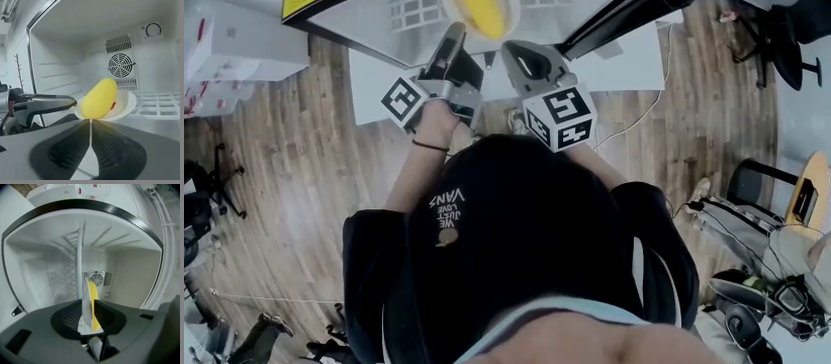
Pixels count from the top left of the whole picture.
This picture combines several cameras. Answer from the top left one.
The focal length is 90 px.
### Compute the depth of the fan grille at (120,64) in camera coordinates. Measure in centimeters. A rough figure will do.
Around 30 cm

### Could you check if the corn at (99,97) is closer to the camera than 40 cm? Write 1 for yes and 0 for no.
1

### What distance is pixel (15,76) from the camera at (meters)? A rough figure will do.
Around 2.32 m

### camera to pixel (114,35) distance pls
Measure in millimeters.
Around 282 mm

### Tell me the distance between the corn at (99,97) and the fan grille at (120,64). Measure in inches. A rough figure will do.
Around 8 in

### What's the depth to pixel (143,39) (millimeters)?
Around 237 mm

